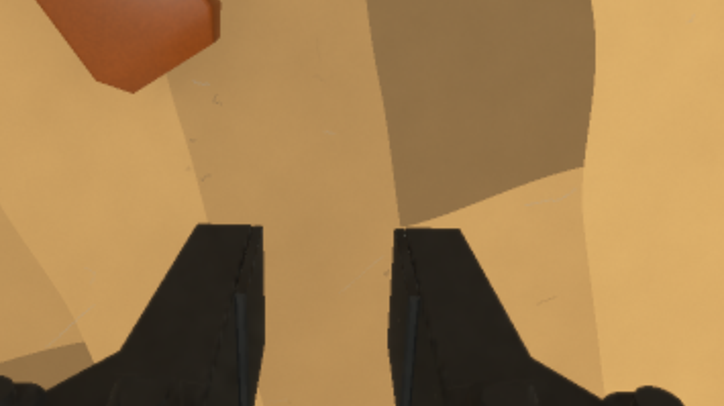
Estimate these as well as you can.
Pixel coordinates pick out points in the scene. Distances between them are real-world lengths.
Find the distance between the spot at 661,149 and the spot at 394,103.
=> 6.4 centimetres
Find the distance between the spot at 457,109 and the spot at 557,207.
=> 3.6 centimetres
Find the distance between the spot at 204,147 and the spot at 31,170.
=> 4.1 centimetres
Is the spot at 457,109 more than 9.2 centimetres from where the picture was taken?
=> yes
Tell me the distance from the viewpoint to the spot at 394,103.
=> 13.3 centimetres
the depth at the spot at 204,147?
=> 13.5 centimetres
